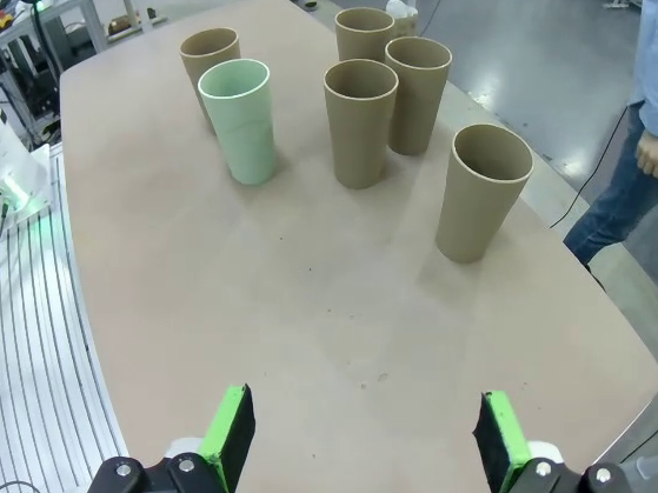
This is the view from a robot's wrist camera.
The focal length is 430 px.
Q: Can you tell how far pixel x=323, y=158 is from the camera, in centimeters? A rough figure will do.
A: Pixel x=323, y=158 sits about 62 centimeters away.
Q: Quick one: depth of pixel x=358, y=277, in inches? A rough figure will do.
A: 20 inches.
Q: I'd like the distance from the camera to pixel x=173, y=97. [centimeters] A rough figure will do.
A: Approximately 74 centimeters.
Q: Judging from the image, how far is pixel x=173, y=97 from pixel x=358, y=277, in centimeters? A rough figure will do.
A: 52 centimeters
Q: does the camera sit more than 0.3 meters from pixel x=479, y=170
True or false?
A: true
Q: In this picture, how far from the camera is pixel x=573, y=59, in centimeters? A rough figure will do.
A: Its depth is about 251 centimeters.
